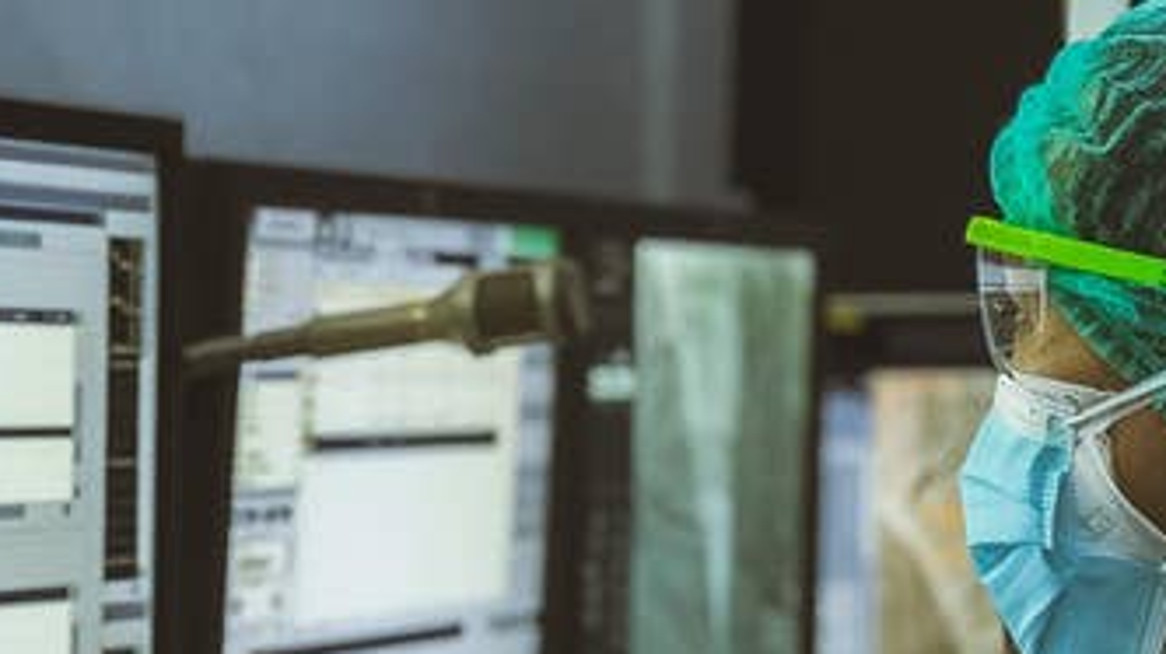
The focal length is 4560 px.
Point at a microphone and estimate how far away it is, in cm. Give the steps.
Position in the image: (425, 320)
Edges: (183, 358), (586, 295)
Apparent span = √((586 − 183)² + (358 − 295)²) = 408 px
Physical span ≈ 18.0 cm
Distance = focal length × physical span / apparent span = 4560 × 18.0 / 408 = 201.2 cm
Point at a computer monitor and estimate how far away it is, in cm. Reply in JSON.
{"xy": [376, 536], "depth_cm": 220.9}
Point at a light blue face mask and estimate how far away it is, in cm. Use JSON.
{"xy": [1097, 536], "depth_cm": 183.0}
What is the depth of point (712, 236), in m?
2.484
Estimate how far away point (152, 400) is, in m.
1.972
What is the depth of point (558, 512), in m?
2.357
